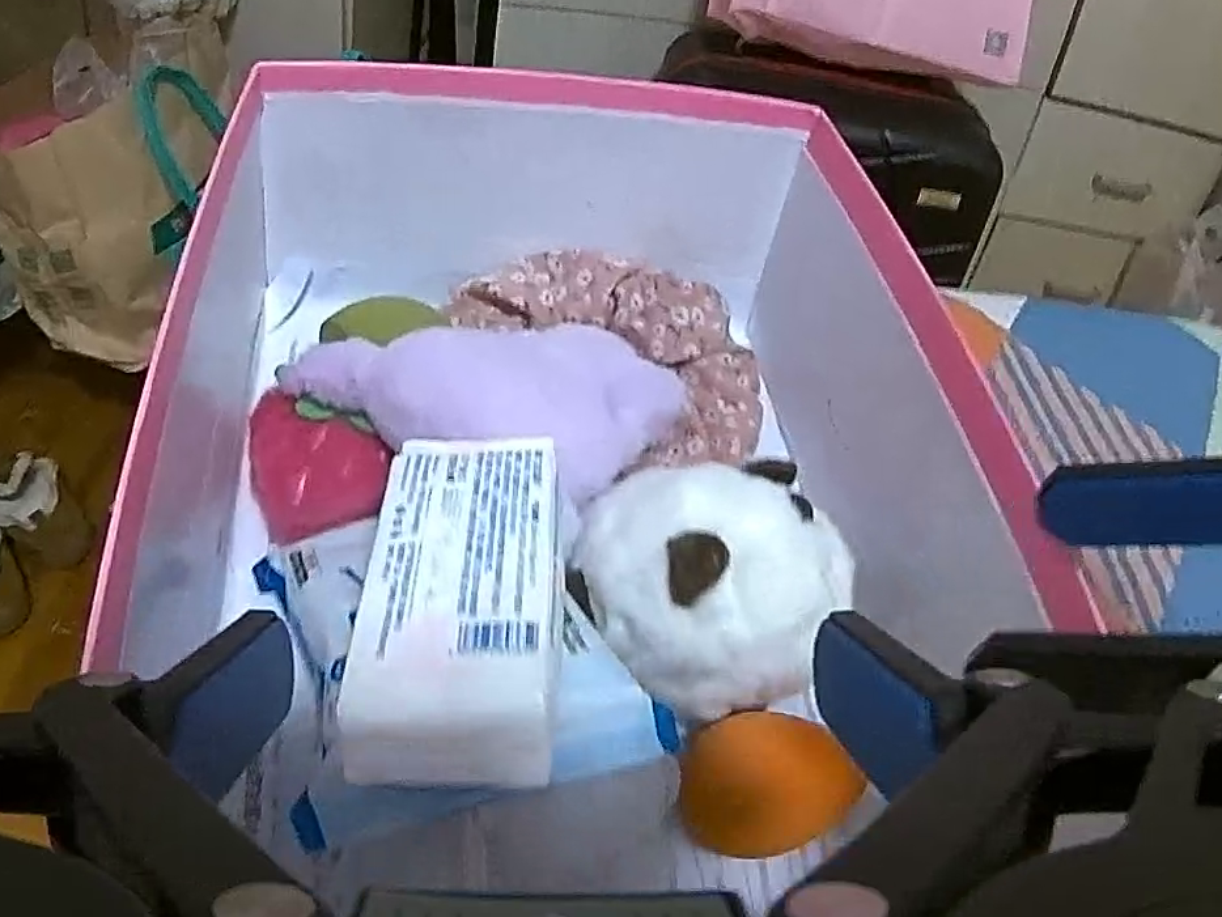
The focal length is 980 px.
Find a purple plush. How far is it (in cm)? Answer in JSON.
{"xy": [572, 385], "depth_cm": 28.0}
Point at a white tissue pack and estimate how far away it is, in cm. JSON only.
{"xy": [455, 639], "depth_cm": 18.7}
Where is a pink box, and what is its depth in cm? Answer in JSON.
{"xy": [353, 178], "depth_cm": 33.8}
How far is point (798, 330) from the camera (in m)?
0.348
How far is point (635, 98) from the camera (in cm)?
32.6
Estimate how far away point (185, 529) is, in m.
0.227
